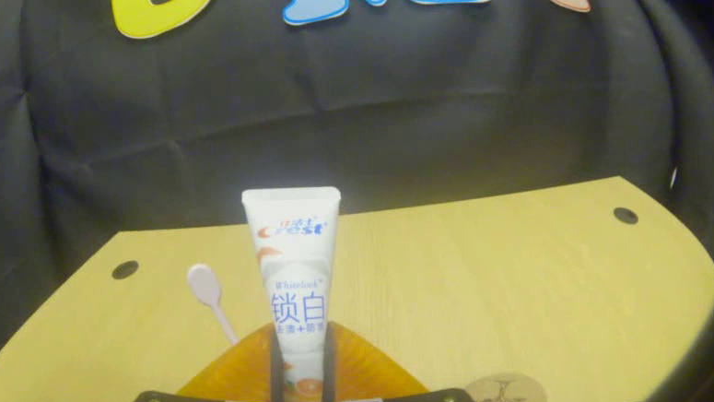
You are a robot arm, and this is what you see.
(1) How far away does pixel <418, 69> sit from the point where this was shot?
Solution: 16.9 inches.
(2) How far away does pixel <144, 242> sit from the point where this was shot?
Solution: 19.8 inches.
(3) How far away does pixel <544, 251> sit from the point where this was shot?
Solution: 12.4 inches.
